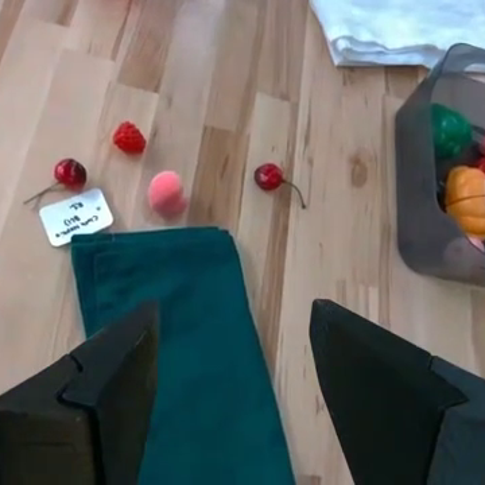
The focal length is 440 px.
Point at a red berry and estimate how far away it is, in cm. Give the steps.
Location: (128, 138)
Endpoints: (117, 127), (142, 152)
Apparent size = √((142 − 117)² + (152 − 127)²) = 35 px
Actual size ≈ 2.8 cm
Distance from the camera = focal length × actual size ÷ apparent size = 440 × 2.8 ÷ 35 = 35.2 cm
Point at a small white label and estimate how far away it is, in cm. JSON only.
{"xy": [76, 214], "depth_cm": 33.7}
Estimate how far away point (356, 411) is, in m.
0.082
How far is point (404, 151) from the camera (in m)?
0.412
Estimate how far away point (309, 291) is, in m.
0.365
